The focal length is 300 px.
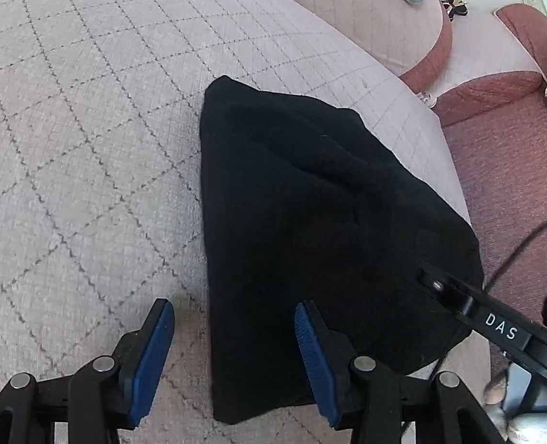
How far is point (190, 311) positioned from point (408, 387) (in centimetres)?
9.8

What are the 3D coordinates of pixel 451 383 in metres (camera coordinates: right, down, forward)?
(0.053, 0.045, 0.064)

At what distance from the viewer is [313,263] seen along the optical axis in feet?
0.53

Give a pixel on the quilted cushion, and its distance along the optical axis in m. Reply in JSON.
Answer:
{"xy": [20, 122], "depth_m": 0.097}

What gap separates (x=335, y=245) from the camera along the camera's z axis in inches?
6.78

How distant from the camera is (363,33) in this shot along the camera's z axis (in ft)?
1.50

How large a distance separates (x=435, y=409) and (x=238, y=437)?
0.335ft

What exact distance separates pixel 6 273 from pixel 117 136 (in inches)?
3.41

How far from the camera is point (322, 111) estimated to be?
215 millimetres

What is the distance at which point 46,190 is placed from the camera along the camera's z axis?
0.329 ft

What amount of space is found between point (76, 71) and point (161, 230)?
0.11 m

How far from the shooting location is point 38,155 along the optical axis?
101mm

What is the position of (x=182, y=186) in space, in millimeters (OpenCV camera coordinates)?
(-46, -18, 147)

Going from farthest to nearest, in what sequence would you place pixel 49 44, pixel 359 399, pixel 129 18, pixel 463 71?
1. pixel 463 71
2. pixel 129 18
3. pixel 49 44
4. pixel 359 399

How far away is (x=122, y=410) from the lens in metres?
0.06

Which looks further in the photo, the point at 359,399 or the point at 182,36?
the point at 182,36

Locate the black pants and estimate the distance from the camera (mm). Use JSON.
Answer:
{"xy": [324, 218], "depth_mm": 173}

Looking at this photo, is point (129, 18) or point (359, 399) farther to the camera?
point (129, 18)

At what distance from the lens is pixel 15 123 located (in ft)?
0.31
